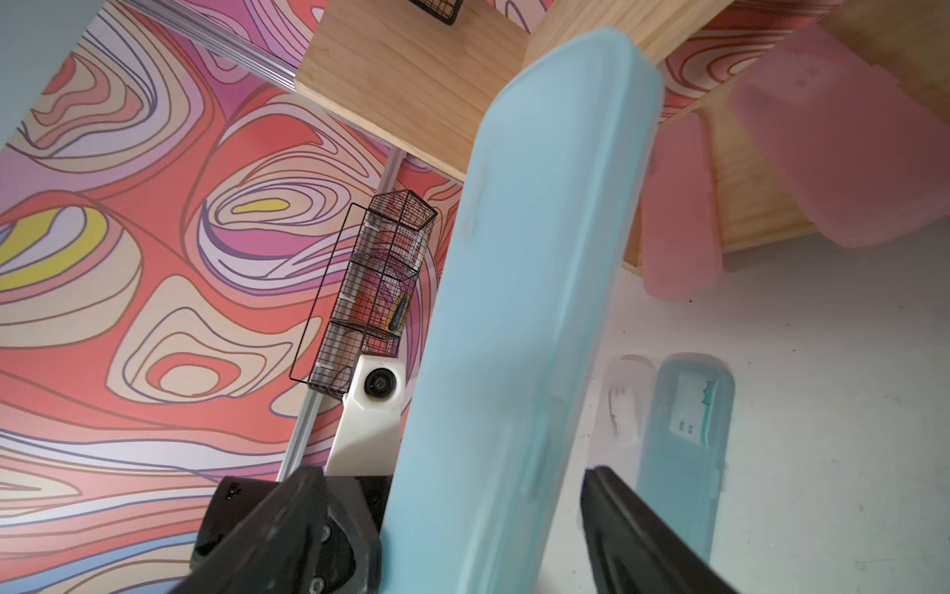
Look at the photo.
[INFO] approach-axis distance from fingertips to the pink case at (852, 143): 214mm
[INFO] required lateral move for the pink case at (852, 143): right
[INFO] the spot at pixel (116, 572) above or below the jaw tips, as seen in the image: below
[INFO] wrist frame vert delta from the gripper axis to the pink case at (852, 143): up 72mm
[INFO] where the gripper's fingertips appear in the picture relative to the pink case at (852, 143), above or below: below
